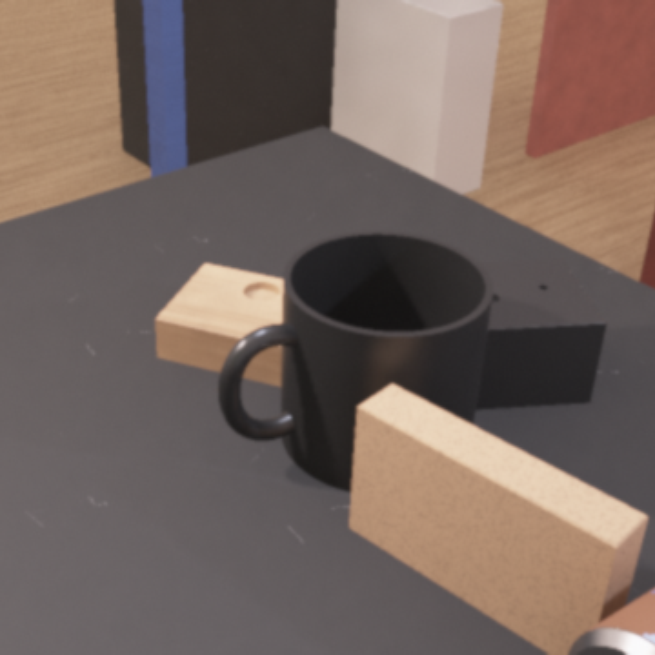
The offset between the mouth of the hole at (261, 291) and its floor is 0.5 centimeters.
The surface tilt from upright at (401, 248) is 0°.
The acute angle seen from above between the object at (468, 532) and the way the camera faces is 51°.
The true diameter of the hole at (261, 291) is 2.0 centimeters.
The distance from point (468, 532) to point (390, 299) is 14.9 centimeters.
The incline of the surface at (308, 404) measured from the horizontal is 89°.
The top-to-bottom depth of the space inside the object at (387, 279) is 8.2 centimeters.
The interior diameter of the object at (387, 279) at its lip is 8.5 centimeters.
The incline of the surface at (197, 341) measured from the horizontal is 90°.
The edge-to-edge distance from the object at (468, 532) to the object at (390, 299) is 0.5 centimeters.
